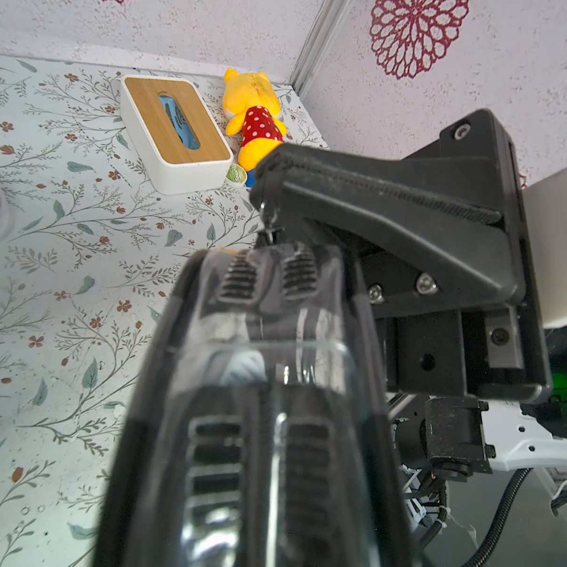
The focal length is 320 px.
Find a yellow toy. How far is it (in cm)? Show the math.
Location: (251, 99)
Edges: (228, 123), (280, 108)
Size in pixels = √((280 − 228)² + (123 − 108)²) = 54 px
Real size ≈ 11.1 cm
Distance from the camera = focal length × real size / size in pixels = 320 × 11.1 / 54 = 65.8 cm
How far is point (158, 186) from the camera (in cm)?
48.2
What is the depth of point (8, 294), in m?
0.34
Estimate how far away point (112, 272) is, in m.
0.40
